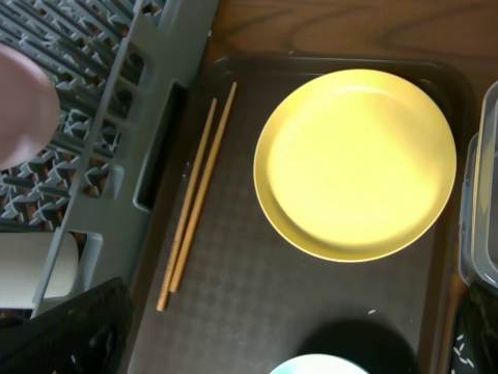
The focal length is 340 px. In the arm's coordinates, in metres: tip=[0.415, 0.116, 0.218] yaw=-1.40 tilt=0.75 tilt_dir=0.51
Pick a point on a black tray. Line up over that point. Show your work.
Black tray: at (260, 295)
Going straight down, the gripper lands at: (367, 290)
Gap right in the image ≈ -0.101 m
Gap up in the image ≈ -0.006 m
Image right, in the arm's axes = (cos(yaw), sin(yaw)) = (cos(-1.40), sin(-1.40)) = (0.170, -0.985)
Image up, in the arm's axes = (-sin(yaw), cos(yaw)) = (0.985, 0.170)
Move = gap right × image right + gap up × image up = -0.101 × (0.170, -0.985) + (-0.006) × (0.985, 0.170) = (-0.023, 0.098) m
Goal = tip + move = (0.415, 0.116) + (-0.023, 0.098) = (0.392, 0.214) m
Distance to move = √((-0.023)² + 0.098²) = 0.101 m
Lined up before moving (within 0.02 m)? 0.101 ≥ 0.02, so no
